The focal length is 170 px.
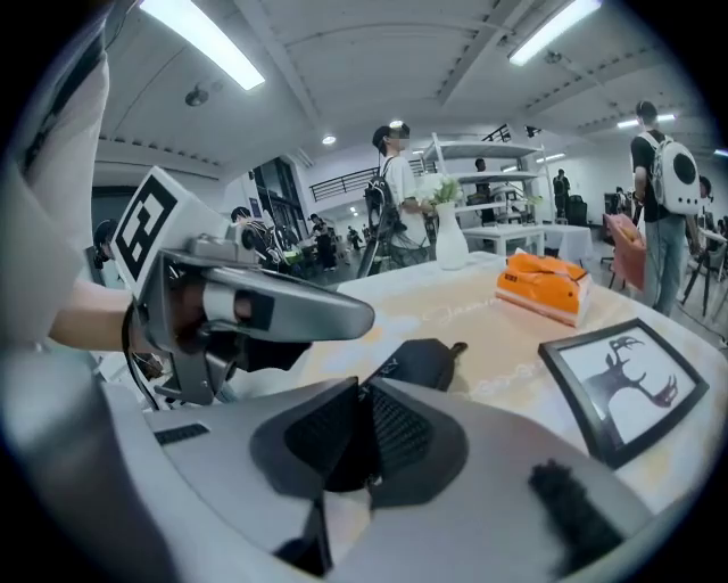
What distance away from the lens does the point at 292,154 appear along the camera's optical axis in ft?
11.190

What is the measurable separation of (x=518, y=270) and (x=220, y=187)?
3719mm

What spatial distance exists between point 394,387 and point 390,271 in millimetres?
583

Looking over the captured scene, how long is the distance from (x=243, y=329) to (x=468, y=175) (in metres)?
2.540

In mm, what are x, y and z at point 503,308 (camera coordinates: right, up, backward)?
(239, -29, -253)

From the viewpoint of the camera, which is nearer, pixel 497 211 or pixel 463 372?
pixel 463 372

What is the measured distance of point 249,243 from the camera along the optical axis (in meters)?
0.125

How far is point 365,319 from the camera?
11.0 cm

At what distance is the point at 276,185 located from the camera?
3727mm

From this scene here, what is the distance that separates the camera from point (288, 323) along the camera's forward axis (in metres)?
0.092

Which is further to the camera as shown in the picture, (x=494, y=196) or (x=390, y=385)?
(x=494, y=196)

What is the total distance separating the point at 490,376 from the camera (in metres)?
0.151

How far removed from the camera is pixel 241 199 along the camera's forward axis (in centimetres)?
260.6

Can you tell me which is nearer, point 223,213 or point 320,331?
point 320,331

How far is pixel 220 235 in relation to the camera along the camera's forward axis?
0.333 feet

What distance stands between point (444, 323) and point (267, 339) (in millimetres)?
256

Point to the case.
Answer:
(423, 361)

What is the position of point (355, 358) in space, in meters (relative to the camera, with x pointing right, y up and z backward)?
(-0.017, -0.099, -0.246)
